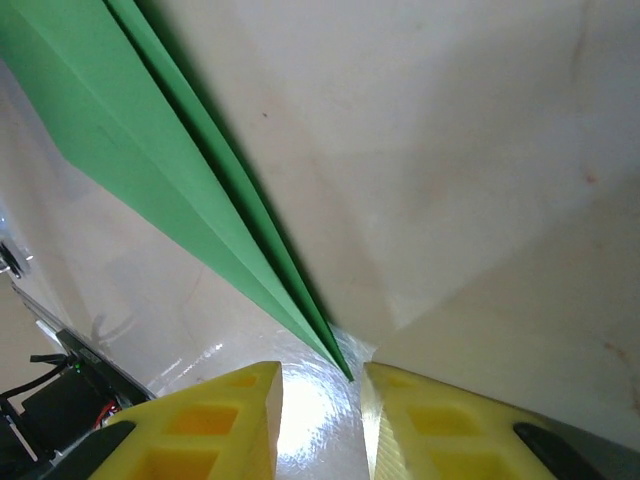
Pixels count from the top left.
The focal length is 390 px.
A string stretched from the surface at (342, 244) to the surface at (62, 388) would measure 40 cm.
Relative to the surface at (342, 244), the surface at (23, 413) is further back by 27 cm.
The estimated distance from the surface at (219, 222) to the surface at (23, 413) is 38 cm.
